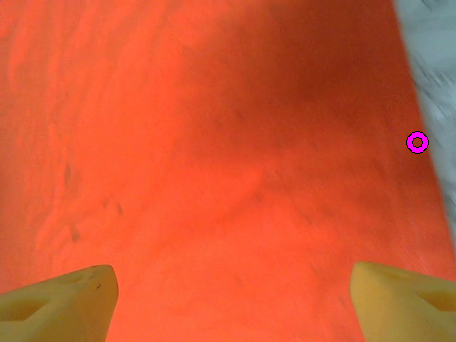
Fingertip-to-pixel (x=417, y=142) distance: 10.2 cm.
